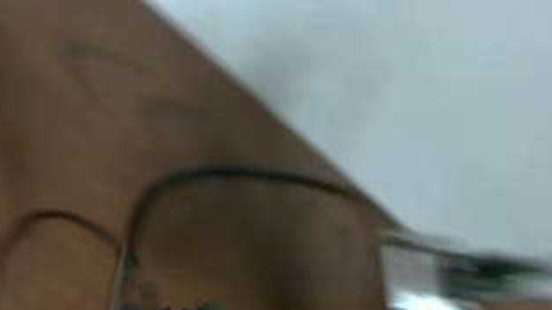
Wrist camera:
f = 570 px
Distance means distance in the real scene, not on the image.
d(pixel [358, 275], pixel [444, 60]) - 12.0 inches.
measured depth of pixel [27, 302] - 14.8 inches.
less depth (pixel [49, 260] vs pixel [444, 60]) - Pixel [49, 260].
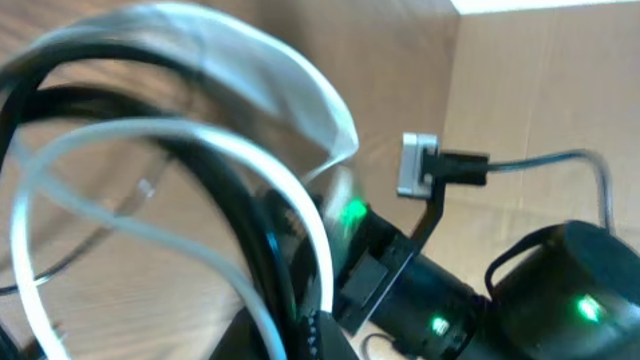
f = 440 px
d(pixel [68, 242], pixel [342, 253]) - 6.9 inches.
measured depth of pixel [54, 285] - 10.4 inches.
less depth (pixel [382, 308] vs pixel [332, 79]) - Pixel [382, 308].
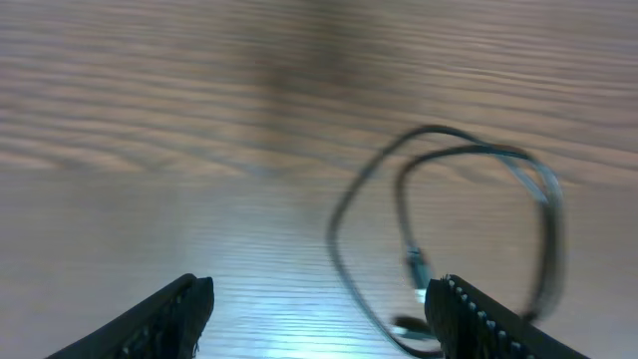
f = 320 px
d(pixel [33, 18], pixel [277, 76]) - 7.2 inches.
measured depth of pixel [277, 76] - 9.8 inches.
